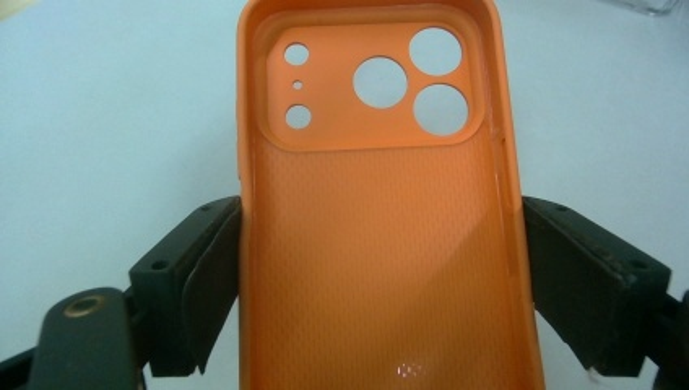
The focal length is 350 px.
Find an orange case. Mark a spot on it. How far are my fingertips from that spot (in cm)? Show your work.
Where the fingertips would meet: pixel (375, 218), depth ≈ 11.4 cm
Orange case: pixel (385, 304), depth ≈ 8.9 cm
Ahead = object depth - fingertip depth = 8.9 - 11.4 = -2.5 cm
Right of the fingertips ≈ 0.1 cm
Down from the fingertips ≈ 2.0 cm
Distance = sqrt(ahead^2 + right^2 + down^2) = sqrt((-2.5)^2 + 0.1^2 + 2.0^2) = 3.2 cm
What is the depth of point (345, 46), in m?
0.099
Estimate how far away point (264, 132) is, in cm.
9.4
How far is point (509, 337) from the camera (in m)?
0.086
